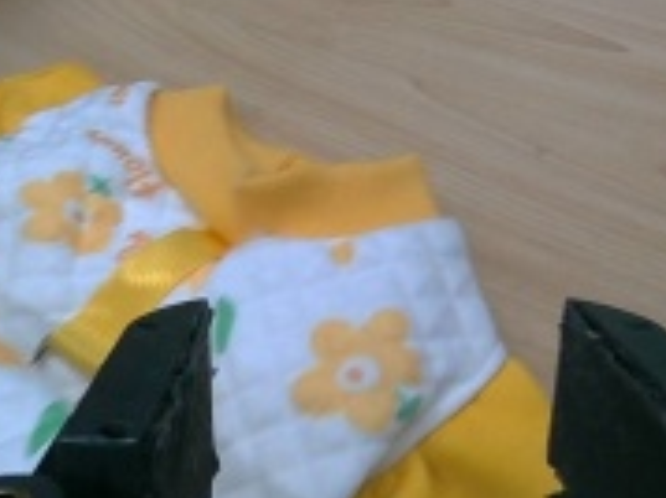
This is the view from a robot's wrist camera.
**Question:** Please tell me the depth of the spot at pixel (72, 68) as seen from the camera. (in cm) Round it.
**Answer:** ~30 centimetres

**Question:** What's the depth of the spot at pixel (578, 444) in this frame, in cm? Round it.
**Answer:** ~9 centimetres

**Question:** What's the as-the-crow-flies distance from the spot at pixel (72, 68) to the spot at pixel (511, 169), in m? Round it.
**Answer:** ~0.17 metres

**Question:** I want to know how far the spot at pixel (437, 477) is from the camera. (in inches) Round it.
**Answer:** ~7 inches

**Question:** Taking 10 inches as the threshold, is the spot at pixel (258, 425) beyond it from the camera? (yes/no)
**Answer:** No

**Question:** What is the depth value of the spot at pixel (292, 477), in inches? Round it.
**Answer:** ~7 inches

